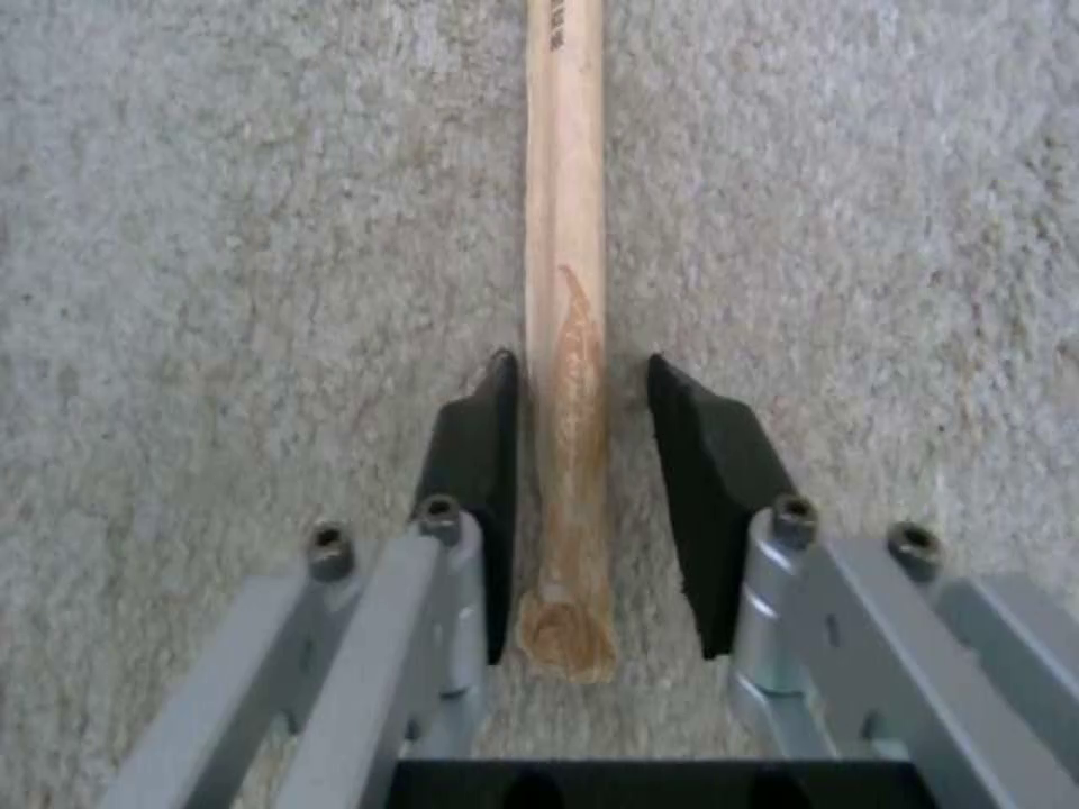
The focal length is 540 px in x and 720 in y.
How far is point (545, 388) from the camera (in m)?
0.112
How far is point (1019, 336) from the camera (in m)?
0.127
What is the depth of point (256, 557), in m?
0.120
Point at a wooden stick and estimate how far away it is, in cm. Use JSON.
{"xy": [563, 625], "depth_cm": 10.4}
